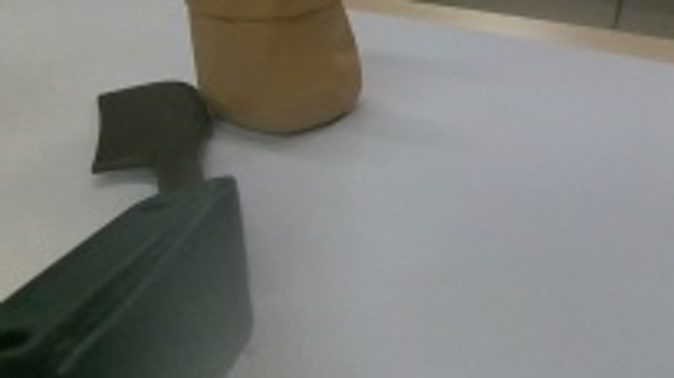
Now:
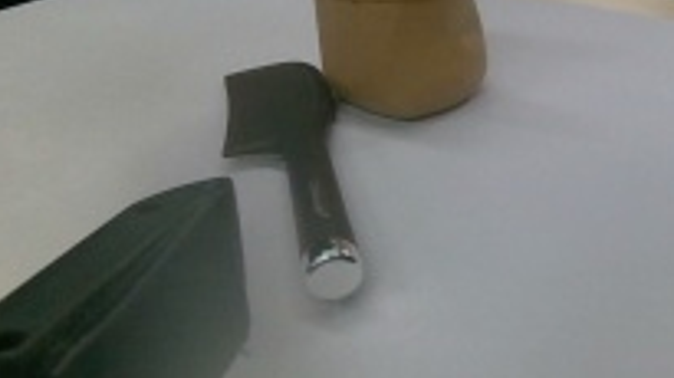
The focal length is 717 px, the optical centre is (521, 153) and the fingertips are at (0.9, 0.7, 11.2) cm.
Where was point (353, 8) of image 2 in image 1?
[227, 27]
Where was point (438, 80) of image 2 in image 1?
[314, 97]
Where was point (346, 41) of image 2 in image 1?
[221, 59]
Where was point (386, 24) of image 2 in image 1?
[260, 43]
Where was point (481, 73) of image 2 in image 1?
[357, 90]
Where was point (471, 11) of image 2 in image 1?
[346, 31]
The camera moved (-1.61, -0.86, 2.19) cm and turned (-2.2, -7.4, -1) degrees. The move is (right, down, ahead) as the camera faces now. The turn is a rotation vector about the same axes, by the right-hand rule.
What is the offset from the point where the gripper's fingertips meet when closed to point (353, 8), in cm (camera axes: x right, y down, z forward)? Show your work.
Same point in image 1: (227, 27)
Lens distortion: small
Without the rotation = (227, 27) rotated by (2.2, 7.4, 1) degrees = (331, 0)
Parallax in x = 331 - 353 = -22 px
Pixels from centre = 331 - 521 = -190 px
Depth = (focal length × move right - pixels from centre × move ahead) / parallax = (717 × (-1.61) - (-190) × 2.19) / (-22) = (-1154.37 - (-416.1)) / (-22) = -738.27 / (-22) = 33.6 cm
Right of the camera = (x - centre x) × depth / focal length = (353 - 521) × 33.6 / 717 = -7.9 cm
Down from the camera = (y - centre y) × depth / focal length = (8 - 153) × 33.6 / 717 = -6.8 cm
From the fingertips = (right, down, depth) - fingertips = (-7.9, -6.8, 33.6) - (0.9, 0.7, 11.2) = (-8.8, -7.5, 22.4) cm
Would closing now pinch that exact spot? no
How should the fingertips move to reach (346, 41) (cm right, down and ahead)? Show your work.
Same point in image 1: (221, 59)
Lens distortion: small
Without the rotation = (221, 59) rotated by (2.2, 7.4, 1) degrees = (325, 31)
Parallax in x = 325 - 346 = -21 px
Pixels from centre = 325 - 521 = -196 px
Depth = (focal length × move right - pixels from centre × move ahead) / parallax = (717 × (-1.61) - (-196) × 2.19) / (-21) = (-1154.37 - (-429.24)) / (-21) = -725.13 / (-21) = 34.5 cm
Right of the camera = (x - centre x) × depth / focal length = (346 - 521) × 34.5 / 717 = -8.4 cm
Down from the camera = (y - centre y) × depth / focal length = (41 - 153) × 34.5 / 717 = -5.4 cm
From the fingertips = (right, down, depth) - fingertips = (-8.4, -5.4, 34.5) - (0.9, 0.7, 11.2) = (-9.3, -6.1, 23.3) cm
Would closing now pinch that exact spot? no
